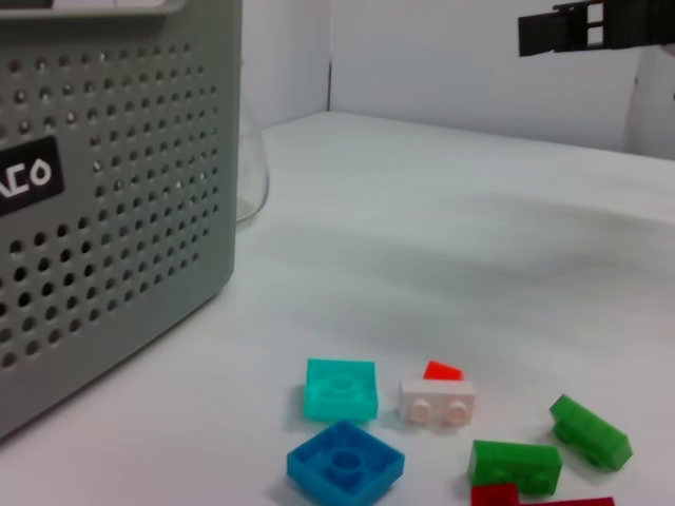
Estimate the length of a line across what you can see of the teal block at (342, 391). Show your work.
Physical size ~ 3.2 cm
Endpoints: (304, 391), (377, 391)
Apparent size = 377 - 304 = 73 px
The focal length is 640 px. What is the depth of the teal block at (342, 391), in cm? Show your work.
Distance = focal length * physical size / apparent size = 640 * 3.2 / 73 = 28.1 cm
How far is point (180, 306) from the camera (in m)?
0.33
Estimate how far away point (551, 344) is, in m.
0.35
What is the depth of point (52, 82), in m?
0.23
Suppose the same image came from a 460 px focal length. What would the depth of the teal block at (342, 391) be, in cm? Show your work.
Distance = focal length * physical size / apparent size = 460 * 3.2 / 73 = 20.2 cm
